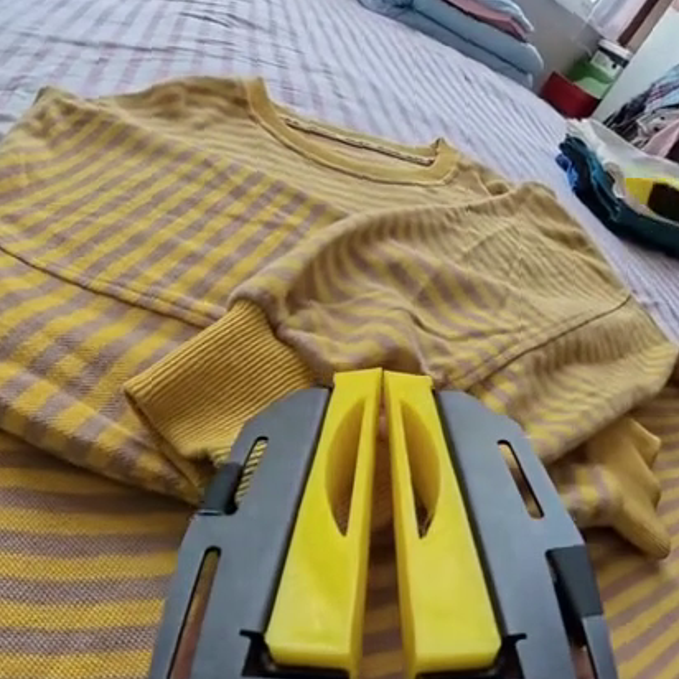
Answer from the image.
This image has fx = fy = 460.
Q: Find the real distance, not the image one, between the point at (86, 510) and the point at (32, 460). Use centimeters.
A: Roughly 3.2 cm.
Q: I need to know which of the point at (640, 304) and the point at (196, 200) is farther from the camera.
A: The point at (640, 304).
Q: Depth of the point at (185, 145) from the viewer? Use centimeters.
A: Roughly 34.2 cm.
Q: Say which is more distant from the camera: the point at (457, 157) or the point at (86, 510).
A: The point at (457, 157).
Q: What is the direct line distance between the point at (457, 157) and the point at (348, 243)? Use centimeters.
A: Roughly 34.4 cm.
Q: Say the depth of the point at (32, 460). Use centimeters.
A: Roughly 16.5 cm.
Q: What's the distance between the point at (640, 304) and the point at (185, 145)? Use centimeters.
A: Roughly 56.4 cm.
